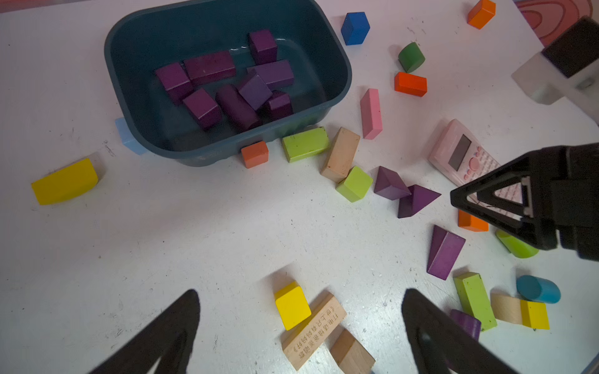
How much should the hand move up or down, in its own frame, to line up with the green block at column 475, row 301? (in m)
0.155 m down
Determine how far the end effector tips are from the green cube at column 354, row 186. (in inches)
7.0 in
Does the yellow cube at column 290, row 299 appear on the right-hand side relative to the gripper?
No
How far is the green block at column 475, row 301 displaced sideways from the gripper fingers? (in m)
0.220 m to the right
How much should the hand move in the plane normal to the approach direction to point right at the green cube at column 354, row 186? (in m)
0.066 m to the right, 0.029 m down
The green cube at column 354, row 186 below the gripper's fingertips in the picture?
No
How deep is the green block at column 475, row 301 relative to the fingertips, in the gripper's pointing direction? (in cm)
10.9 cm
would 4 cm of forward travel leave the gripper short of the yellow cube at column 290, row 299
Yes
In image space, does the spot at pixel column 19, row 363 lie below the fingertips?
Yes
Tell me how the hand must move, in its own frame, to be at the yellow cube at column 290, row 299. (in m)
0.010 m to the left, 0.105 m down, 0.078 m forward
